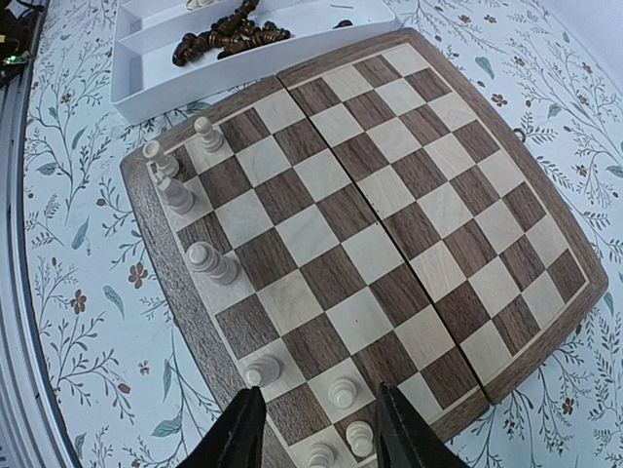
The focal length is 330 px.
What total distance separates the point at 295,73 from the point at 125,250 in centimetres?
19.3

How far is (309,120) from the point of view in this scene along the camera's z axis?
23.1 cm

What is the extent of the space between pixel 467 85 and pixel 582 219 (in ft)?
0.520

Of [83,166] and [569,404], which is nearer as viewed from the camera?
[569,404]

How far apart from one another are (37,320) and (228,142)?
23.0 centimetres

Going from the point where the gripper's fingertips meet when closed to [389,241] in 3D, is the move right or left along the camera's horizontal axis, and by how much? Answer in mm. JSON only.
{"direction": "right", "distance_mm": 46}

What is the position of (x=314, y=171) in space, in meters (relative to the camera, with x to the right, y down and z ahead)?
(0.001, -0.040, 0.218)

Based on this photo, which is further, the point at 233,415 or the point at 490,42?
the point at 490,42

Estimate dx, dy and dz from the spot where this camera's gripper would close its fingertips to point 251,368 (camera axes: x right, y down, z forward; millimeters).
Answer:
(-30, 12, 52)

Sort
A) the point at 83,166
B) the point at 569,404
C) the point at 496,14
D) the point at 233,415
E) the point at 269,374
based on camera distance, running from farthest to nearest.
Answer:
the point at 496,14
the point at 83,166
the point at 569,404
the point at 269,374
the point at 233,415

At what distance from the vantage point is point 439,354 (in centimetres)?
18.1

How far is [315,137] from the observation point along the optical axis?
0.738ft

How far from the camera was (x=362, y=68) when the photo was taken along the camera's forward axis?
245 millimetres

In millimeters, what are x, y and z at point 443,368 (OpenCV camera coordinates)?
(78, 82, 178)

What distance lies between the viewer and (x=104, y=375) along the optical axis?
202 millimetres

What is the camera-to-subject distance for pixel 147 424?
192 mm

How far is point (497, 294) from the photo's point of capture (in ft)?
0.624

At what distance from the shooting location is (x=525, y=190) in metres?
0.212

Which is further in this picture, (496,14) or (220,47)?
(496,14)

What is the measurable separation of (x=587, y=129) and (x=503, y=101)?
0.112 meters

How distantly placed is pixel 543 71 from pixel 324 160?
291 mm

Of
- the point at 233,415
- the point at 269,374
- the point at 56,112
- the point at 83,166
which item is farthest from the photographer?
the point at 56,112

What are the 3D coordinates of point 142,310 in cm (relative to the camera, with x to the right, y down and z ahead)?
(-12.5, 5.8, 21.7)

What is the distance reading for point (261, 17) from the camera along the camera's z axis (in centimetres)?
30.2

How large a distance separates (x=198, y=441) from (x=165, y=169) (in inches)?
7.50

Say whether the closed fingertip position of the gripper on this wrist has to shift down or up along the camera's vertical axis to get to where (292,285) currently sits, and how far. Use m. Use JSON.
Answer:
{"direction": "up", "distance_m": 0.021}

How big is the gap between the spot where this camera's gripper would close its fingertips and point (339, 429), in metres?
0.100
